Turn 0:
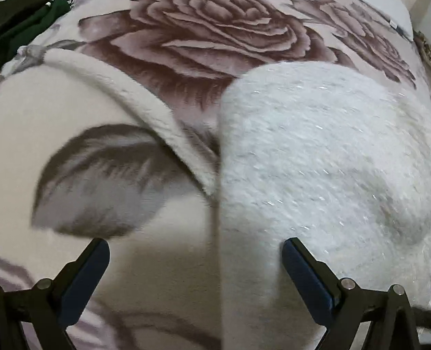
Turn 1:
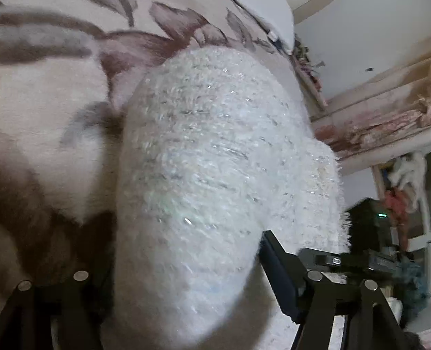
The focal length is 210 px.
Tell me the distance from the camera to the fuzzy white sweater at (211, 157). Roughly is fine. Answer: 8 cm
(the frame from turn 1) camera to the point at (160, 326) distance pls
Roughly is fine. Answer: 6 cm
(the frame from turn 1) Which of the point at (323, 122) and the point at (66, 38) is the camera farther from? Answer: the point at (323, 122)
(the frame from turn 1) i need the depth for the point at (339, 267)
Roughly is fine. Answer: 16 cm
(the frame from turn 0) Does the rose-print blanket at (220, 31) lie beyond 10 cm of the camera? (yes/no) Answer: yes
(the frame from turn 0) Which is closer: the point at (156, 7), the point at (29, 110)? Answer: the point at (29, 110)
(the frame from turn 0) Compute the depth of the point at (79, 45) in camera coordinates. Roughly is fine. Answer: 25 cm
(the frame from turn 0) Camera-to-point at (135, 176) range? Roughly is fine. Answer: 20 cm
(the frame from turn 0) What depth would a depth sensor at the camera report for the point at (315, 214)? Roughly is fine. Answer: 12 cm
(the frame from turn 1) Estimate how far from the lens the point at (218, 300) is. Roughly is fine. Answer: 8 cm
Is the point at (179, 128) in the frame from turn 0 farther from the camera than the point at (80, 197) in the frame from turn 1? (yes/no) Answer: yes
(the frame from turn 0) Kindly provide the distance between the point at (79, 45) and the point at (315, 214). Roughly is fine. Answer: 40 cm
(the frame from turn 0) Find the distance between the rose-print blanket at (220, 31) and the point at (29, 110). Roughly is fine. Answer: 32 cm
